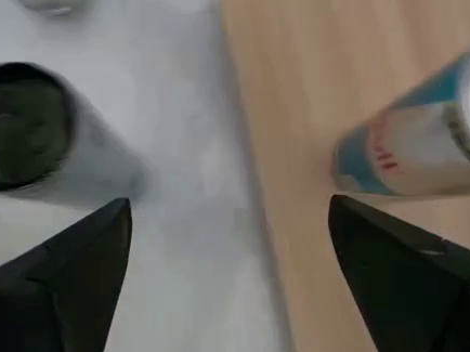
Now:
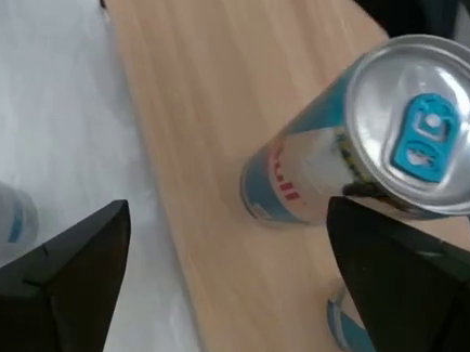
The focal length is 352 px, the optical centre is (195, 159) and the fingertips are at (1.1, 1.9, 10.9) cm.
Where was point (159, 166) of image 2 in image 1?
[256, 139]
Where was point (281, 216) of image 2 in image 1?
[372, 187]
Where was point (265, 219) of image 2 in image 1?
[354, 191]
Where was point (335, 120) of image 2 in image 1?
[446, 96]
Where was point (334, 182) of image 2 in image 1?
[436, 152]
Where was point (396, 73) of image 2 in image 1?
out of view
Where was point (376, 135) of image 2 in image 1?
out of view
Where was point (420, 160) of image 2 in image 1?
out of view
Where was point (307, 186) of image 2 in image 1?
[406, 156]
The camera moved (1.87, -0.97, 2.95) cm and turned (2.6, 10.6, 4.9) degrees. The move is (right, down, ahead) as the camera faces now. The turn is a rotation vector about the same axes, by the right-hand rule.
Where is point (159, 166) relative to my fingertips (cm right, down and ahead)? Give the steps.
Match in image 1: (256, 139)
Lens distortion: small
With the camera's turn undone = (256, 139) rotated by (-2.6, -10.6, -4.9) degrees = (189, 153)
Shift in x = 189 − 159 = 30 px
Pixels from centre = 189 − 195 = -6 px
Depth = (focal length × move right − pixels from centre × move ahead) / shift = (352 × 1.87 − (-6) × 2.95) / 30 = (658.24 − (-17.7)) / 30 = 675.94 / 30 = 22.5 cm
Right of the camera = (x − centre x) × depth / focal length = (159 − 195) × 22.5 / 352 = -2.3 cm
Down from the camera = (y − centre y) × depth / focal length = (166 − 159) × 22.5 / 352 = 0.4 cm
From the fingertips = (right, down, depth) − fingertips = (-2.3, 0.4, 22.5) − (1.1, 1.9, 10.9) = (-3.4, -1.5, 11.6) cm
If I closed now, would that point be between the fingertips? no
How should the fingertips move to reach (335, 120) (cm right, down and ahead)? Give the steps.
Match in image 1: (446, 96)
Lens distortion: small, but the parallax is too slight for a reliable depth
Estimated depth ≈ 10.6 cm
Right of the camera = (x − centre x) × depth / focal length = (335 − 195) × 10.6 / 352 = 4.2 cm
Down from the camera = (y − centre y) × depth / focal length = (120 − 159) × 10.6 / 352 = -1.2 cm
From the fingertips = (right, down, depth) − fingertips = (4.2, -1.2, 10.6) − (1.1, 1.9, 10.9) = (3.1, -3.1, -0.3) cm
If I closed now, would that point be between the fingertips? no
